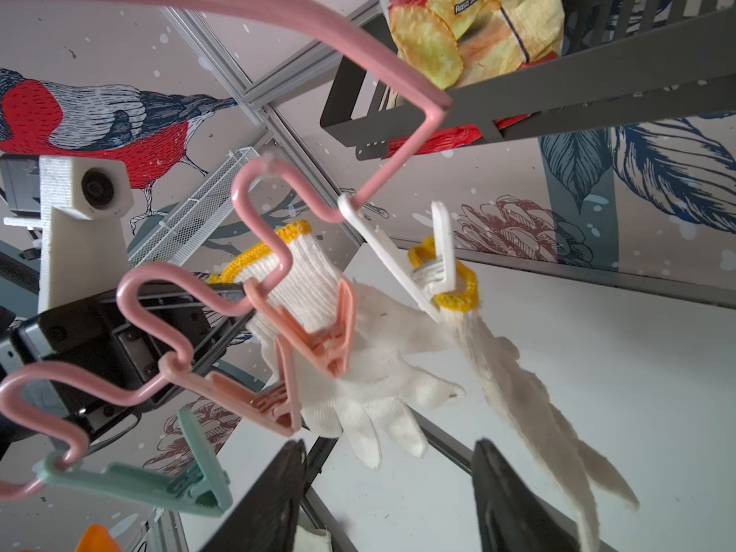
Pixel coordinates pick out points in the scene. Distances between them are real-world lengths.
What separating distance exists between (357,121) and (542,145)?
27.1cm

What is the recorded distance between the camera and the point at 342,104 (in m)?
0.376

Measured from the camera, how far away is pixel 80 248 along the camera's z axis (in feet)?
0.609

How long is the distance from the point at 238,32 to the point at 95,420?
640mm

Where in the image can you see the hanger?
(270, 167)

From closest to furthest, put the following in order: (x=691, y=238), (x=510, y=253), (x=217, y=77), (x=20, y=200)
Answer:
1. (x=20, y=200)
2. (x=691, y=238)
3. (x=510, y=253)
4. (x=217, y=77)

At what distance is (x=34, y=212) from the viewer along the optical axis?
17.8 centimetres

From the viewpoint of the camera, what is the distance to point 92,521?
665mm

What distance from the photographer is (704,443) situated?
0.301 metres

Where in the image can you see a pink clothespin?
(331, 352)

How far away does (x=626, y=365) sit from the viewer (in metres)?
0.376

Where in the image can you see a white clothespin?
[387,262]

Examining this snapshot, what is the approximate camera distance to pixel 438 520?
1.316 feet

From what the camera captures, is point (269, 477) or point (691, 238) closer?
point (269, 477)

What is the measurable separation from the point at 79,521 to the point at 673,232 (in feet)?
3.669

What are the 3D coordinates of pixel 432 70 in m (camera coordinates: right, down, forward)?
(0.049, -0.145, 0.234)

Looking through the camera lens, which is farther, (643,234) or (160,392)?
(643,234)

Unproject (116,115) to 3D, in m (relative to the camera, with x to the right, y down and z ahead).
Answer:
(-0.449, -0.268, 0.584)

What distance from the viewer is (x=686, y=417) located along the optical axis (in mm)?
319

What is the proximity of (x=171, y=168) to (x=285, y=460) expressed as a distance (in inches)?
28.15
